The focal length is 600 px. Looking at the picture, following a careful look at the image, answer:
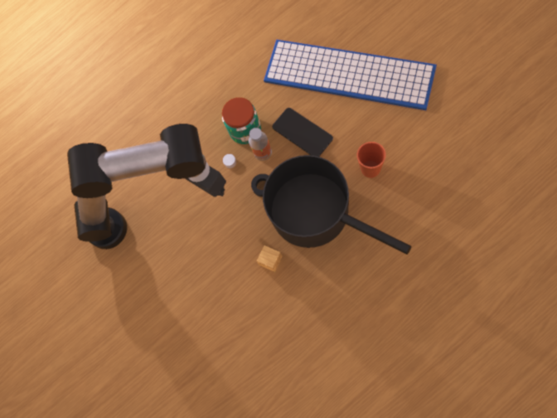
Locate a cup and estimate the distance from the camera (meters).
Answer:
[370, 158], 1.498 meters

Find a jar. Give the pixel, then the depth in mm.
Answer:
[239,119], 1474 mm

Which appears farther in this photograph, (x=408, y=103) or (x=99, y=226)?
(x=408, y=103)

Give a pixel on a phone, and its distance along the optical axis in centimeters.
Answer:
[302,132], 155.1 centimeters

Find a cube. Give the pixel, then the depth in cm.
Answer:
[269, 258], 142.3 cm

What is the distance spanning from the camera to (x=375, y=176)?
1.489 meters

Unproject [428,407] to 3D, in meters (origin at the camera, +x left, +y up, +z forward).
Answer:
(-0.329, -0.434, 1.318)

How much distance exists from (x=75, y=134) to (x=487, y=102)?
3.622 feet

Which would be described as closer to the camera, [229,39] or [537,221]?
[537,221]

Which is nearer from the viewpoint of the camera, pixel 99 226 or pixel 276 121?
pixel 99 226

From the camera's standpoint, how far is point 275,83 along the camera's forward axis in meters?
1.606

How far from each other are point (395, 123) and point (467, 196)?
25.5cm

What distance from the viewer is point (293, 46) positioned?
1.623 meters

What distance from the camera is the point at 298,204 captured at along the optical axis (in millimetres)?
1497

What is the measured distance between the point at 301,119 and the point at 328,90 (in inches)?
4.17

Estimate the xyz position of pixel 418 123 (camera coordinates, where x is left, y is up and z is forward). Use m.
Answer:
(-0.354, 0.215, 1.525)

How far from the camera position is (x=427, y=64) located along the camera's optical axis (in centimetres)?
155.8

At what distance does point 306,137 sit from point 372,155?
0.593 ft

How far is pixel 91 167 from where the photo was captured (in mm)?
1173

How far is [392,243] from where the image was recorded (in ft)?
4.266

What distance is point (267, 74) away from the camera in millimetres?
1611
